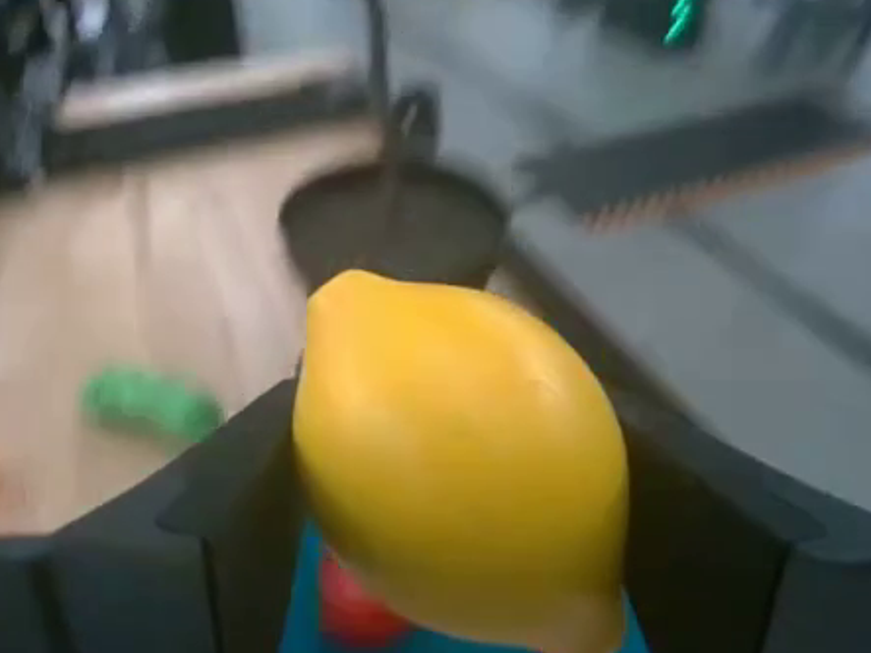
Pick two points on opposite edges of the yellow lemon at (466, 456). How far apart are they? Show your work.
Real size ≈ 4.7 cm
Opposite edges: (443, 631), (488, 292)
Size in the image = √((488 - 443)² + (631 - 292)²) = 342 px
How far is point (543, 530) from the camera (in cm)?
7.7
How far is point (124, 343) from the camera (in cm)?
41.3
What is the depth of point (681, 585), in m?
0.076
